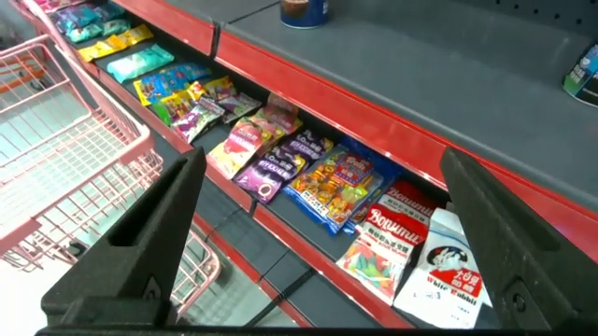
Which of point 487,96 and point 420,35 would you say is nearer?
point 487,96

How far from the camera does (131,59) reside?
1.101 metres

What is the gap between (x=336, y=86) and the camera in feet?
1.083

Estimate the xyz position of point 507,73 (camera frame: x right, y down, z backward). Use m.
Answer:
(0.236, -0.107, -0.349)

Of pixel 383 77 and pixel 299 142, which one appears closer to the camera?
pixel 383 77

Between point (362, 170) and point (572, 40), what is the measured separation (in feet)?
1.390

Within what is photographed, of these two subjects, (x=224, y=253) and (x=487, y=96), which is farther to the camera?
(x=224, y=253)

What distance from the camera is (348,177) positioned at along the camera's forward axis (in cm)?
71.6

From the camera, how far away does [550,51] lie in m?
0.379

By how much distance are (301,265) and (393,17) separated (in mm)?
828

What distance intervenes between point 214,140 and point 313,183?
1.087 ft

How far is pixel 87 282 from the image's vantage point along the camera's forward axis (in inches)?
2.70

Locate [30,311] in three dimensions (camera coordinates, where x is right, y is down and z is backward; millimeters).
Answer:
(-921, 492, -1066)

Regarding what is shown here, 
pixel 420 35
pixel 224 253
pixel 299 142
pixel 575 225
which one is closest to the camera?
pixel 575 225

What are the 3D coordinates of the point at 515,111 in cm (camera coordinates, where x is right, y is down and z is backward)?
(21.2, -5.5, -30.3)

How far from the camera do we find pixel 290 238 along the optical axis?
684 millimetres

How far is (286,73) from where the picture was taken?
1.176ft

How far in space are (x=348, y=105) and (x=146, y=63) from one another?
39.98 inches

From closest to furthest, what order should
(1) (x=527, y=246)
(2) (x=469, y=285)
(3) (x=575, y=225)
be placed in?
(1) (x=527, y=246) < (3) (x=575, y=225) < (2) (x=469, y=285)

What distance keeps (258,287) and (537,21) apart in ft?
3.374

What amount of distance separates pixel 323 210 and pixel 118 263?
0.605 metres

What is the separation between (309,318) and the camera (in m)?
0.954

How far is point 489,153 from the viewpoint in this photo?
10.16 inches
